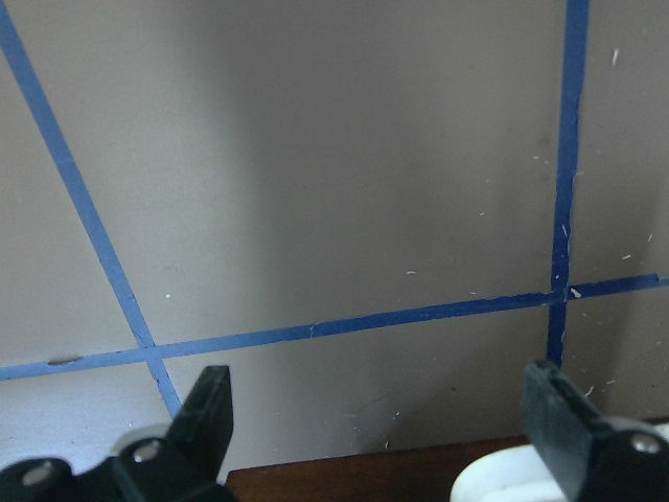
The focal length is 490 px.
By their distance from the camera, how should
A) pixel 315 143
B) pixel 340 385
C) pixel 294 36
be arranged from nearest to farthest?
pixel 294 36
pixel 315 143
pixel 340 385

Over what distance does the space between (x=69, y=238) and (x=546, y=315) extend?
26.6 centimetres

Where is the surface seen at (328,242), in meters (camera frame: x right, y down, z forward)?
(-0.007, -0.004, 0.259)

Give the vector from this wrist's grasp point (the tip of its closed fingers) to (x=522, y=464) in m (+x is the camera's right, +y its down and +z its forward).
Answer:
(0.053, 0.038, 0.016)

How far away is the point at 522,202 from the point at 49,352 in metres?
0.284

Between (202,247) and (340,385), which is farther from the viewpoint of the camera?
(340,385)

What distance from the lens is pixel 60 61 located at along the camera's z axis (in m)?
0.215

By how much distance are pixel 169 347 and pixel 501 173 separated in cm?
21.1

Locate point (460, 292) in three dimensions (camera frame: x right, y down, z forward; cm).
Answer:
(6.6, 2.4, 27.4)

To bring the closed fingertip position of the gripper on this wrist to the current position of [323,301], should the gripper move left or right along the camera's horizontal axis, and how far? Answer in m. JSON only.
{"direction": "left", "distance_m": 0.022}

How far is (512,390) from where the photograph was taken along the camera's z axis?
0.309 metres

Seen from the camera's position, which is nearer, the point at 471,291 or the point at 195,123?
the point at 195,123

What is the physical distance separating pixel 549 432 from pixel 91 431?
30.6 centimetres

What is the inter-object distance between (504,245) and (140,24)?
20.3cm

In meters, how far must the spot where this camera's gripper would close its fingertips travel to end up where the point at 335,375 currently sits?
0.149

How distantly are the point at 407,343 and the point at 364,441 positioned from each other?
8.7cm

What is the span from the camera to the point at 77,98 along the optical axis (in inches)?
8.76

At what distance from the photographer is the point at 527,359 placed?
29.7 centimetres

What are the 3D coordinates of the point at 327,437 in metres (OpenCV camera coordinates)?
(-0.010, 0.126, 0.328)

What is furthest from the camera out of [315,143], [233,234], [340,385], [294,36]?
[340,385]

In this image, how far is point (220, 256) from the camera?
262 millimetres

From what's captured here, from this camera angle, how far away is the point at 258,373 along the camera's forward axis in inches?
11.85

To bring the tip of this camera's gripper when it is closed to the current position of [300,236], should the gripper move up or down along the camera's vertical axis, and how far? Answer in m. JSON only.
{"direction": "up", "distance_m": 0.045}

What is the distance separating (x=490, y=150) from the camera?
9.29 inches

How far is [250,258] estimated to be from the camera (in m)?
0.263

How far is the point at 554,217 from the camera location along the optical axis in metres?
0.253
